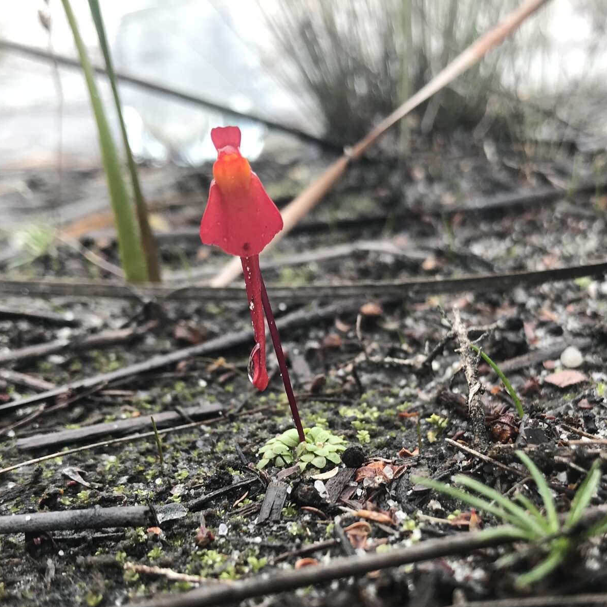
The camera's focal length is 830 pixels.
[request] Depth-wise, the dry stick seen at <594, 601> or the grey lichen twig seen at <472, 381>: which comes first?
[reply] the dry stick
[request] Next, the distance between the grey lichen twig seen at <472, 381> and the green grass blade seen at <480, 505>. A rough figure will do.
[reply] about 2 centimeters
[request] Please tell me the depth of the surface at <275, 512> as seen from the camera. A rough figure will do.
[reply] about 9 centimeters
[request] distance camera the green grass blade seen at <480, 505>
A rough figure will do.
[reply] about 7 centimeters
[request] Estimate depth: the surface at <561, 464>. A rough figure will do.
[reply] about 9 centimeters
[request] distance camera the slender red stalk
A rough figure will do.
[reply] about 9 centimeters
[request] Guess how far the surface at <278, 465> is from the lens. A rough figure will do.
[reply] about 10 centimeters
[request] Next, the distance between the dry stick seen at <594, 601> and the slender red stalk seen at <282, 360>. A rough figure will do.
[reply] about 4 centimeters
